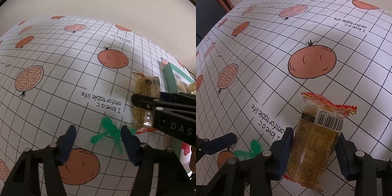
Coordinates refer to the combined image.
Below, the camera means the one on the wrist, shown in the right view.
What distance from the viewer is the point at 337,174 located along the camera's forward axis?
0.350 ft

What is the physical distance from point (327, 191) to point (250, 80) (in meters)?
0.198

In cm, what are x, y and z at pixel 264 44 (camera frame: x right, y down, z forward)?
(-6.2, -10.5, 22.2)

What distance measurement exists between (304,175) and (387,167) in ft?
0.239

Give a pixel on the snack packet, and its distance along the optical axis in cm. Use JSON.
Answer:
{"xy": [317, 141], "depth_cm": 9.4}

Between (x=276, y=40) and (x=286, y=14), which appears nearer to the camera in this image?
(x=276, y=40)

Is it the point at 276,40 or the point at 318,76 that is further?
the point at 276,40

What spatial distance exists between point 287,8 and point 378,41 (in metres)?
0.242

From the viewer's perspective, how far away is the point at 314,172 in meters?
0.093

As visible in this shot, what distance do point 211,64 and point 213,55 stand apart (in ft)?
0.150

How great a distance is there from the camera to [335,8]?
202mm

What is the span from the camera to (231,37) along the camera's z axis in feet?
1.006

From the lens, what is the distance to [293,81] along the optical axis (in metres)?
0.166

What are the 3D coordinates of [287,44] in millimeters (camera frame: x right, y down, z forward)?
(-13, -93, 198)

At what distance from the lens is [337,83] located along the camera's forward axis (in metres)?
0.143

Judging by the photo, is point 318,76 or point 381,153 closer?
point 381,153

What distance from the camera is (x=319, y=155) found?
93 mm

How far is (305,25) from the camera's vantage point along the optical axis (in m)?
0.204
